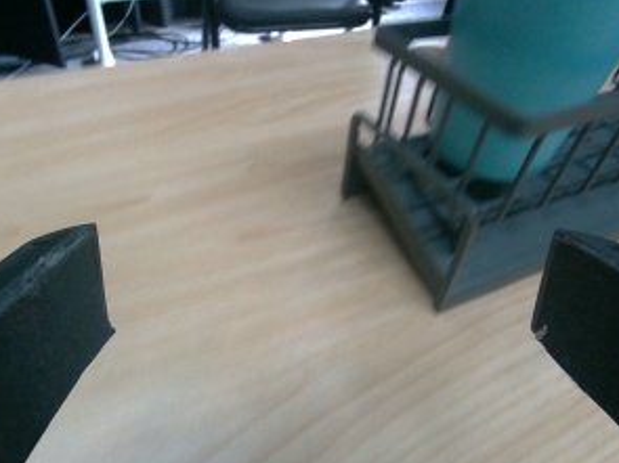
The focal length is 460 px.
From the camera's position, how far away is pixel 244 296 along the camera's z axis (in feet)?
0.716

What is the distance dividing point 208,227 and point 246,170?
57 millimetres

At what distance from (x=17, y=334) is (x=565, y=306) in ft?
0.290

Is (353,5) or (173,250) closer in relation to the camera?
(173,250)

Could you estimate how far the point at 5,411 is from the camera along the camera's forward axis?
0.058 meters

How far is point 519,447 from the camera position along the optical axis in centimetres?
17.9

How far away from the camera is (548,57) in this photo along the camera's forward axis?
18.0cm

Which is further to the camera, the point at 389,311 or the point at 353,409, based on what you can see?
the point at 389,311

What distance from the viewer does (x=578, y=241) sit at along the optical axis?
81 millimetres

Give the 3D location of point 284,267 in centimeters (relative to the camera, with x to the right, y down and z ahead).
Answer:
(-1.3, 1.8, 23.4)

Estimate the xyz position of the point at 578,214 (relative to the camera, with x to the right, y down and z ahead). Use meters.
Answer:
(0.146, -0.009, 0.259)

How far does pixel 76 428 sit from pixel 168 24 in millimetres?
2103

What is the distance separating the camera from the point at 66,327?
0.235ft

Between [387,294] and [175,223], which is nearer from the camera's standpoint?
[387,294]

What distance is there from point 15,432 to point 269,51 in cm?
42.9

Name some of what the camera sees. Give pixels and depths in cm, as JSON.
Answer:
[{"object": "basket", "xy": [506, 189], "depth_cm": 22.9}]

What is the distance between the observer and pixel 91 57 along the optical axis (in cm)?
174.2

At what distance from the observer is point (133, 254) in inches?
9.09
